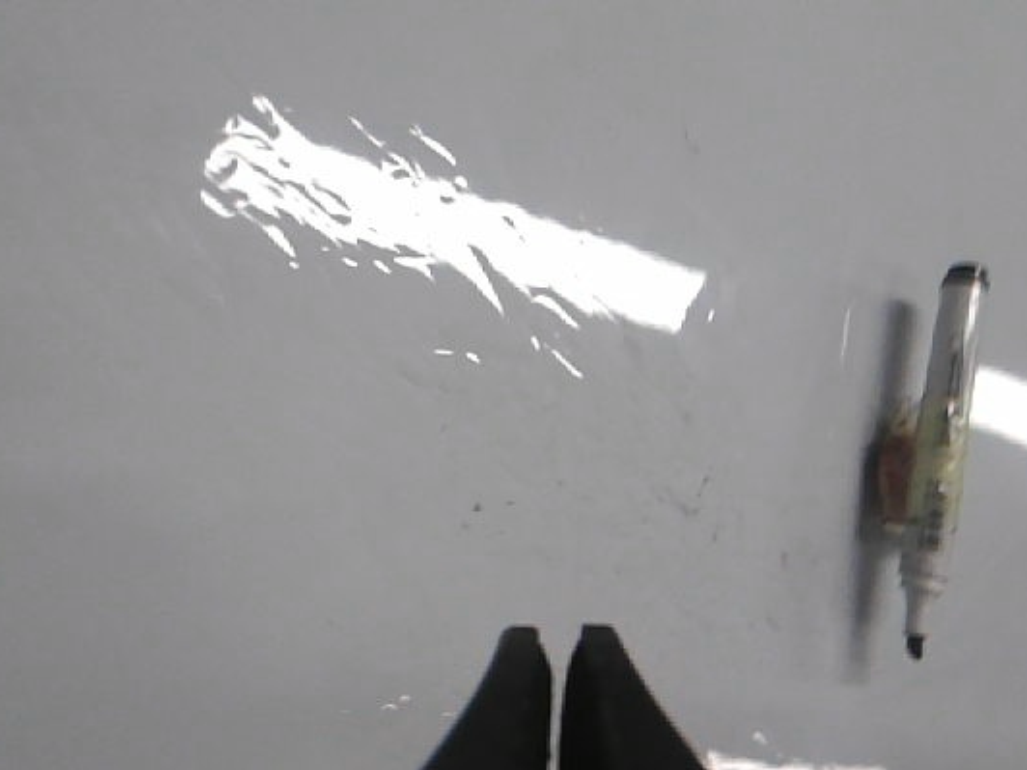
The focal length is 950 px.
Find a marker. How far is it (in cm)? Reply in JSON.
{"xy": [937, 477], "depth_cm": 30.3}
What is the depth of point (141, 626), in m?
0.214
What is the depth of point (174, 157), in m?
0.229
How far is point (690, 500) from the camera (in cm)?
28.7
